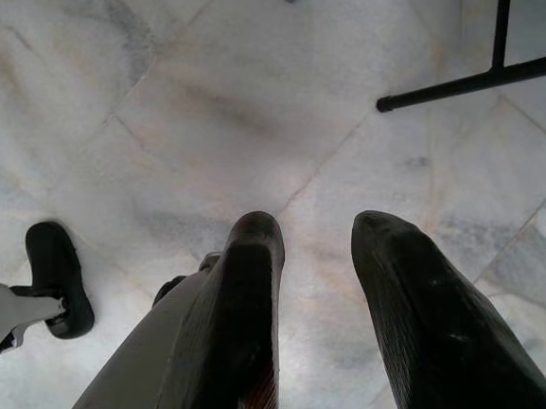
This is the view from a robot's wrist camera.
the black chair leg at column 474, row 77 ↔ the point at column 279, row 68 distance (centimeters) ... 29.7
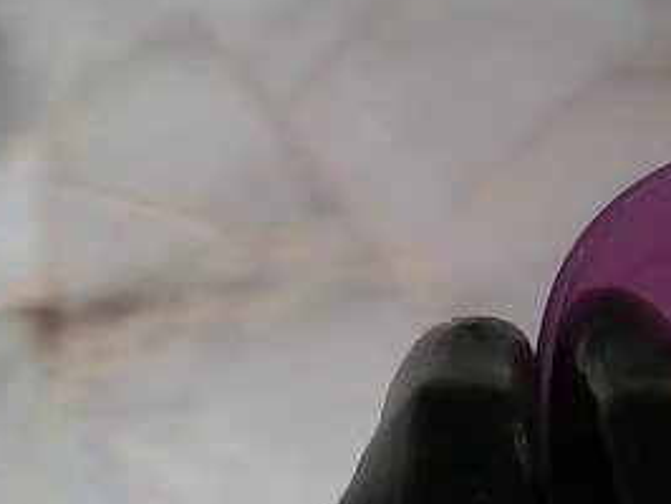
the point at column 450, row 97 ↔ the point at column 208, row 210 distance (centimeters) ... 19.9
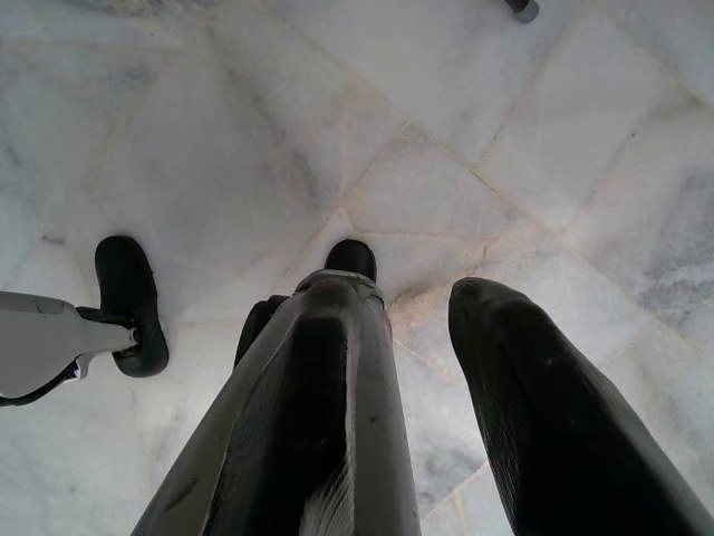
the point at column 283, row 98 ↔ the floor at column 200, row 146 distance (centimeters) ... 13.3
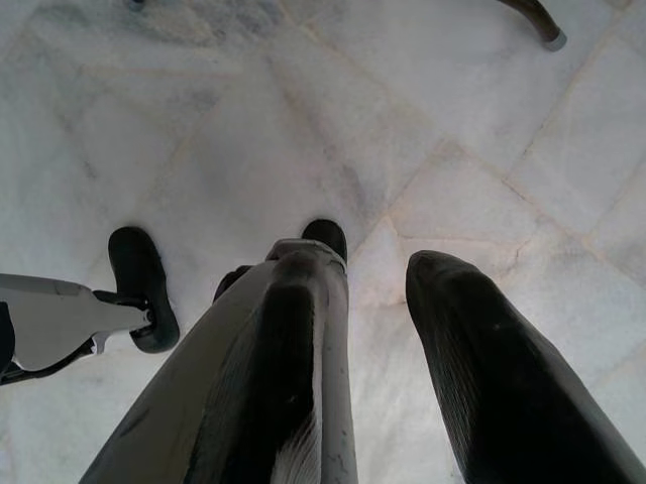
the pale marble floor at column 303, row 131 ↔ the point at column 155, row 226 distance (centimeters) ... 27.5
